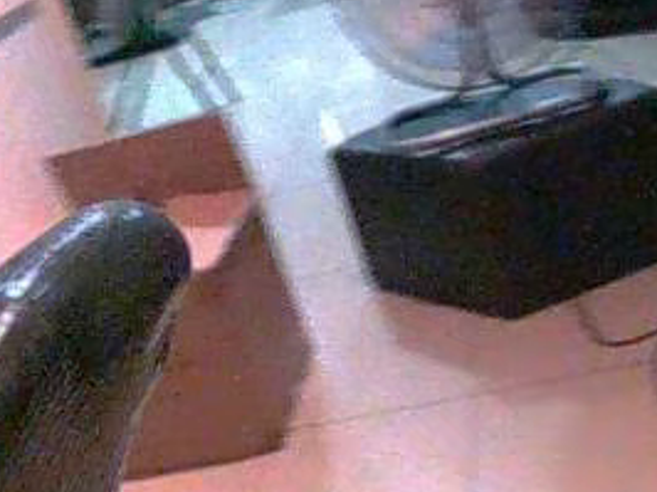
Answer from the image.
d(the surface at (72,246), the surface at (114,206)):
1 cm
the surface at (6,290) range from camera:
8 cm
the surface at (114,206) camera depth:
10 cm
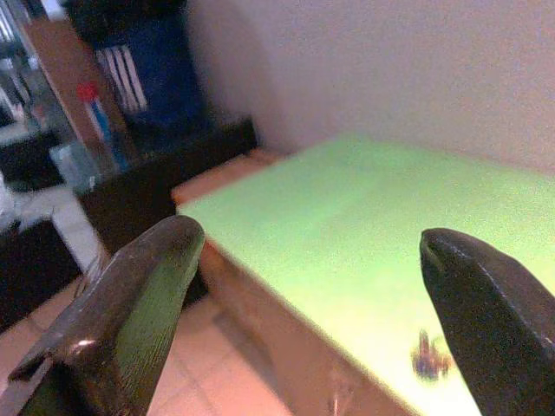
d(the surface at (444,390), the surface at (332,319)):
11 cm
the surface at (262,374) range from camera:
85 cm
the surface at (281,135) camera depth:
92 cm
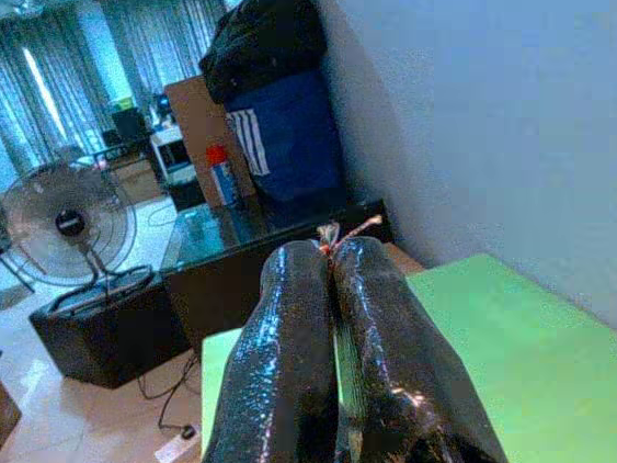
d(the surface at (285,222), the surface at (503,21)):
59 cm
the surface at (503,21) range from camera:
46 cm
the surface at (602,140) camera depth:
39 cm
